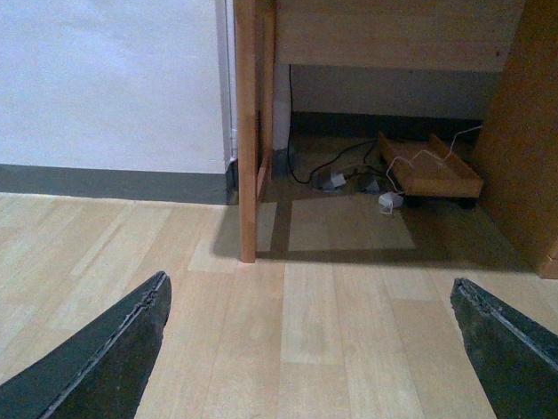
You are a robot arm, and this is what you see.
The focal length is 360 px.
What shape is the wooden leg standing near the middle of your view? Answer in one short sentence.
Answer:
It is a straight, upright post with a rectangular look.
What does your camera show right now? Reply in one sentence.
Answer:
I see a pale wood-look floor with a wooden piece of furniture standing against a white wall, some cables and plugs on the floor beneath it, and two dark, textured gripper fingers at the bottom corners.
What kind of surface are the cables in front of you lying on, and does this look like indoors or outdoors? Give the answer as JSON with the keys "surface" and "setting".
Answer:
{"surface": "light wood-look floor", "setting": "indoors"}
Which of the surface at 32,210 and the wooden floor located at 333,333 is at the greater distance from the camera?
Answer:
surface at 32,210
